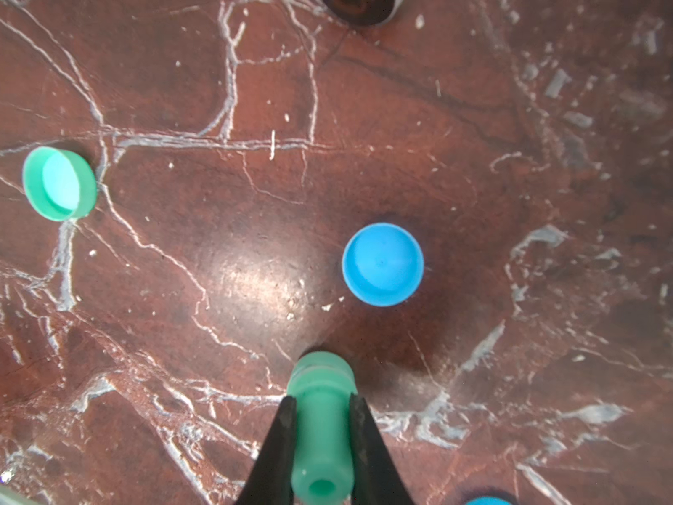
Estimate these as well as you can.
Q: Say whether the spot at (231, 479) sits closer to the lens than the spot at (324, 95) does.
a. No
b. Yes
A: a.
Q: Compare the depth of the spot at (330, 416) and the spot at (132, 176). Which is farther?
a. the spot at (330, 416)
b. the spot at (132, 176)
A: b.
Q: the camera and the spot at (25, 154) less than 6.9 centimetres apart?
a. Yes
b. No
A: b.
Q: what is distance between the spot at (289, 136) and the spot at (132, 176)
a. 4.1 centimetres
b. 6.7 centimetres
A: b.
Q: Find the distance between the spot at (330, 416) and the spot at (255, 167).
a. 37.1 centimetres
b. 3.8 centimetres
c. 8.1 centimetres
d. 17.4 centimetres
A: c.
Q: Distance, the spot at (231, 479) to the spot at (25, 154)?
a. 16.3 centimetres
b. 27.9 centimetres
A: a.
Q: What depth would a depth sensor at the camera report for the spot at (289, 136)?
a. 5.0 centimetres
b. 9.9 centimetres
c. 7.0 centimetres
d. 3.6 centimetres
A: b.
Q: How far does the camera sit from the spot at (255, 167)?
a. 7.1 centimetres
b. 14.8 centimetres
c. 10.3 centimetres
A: c.
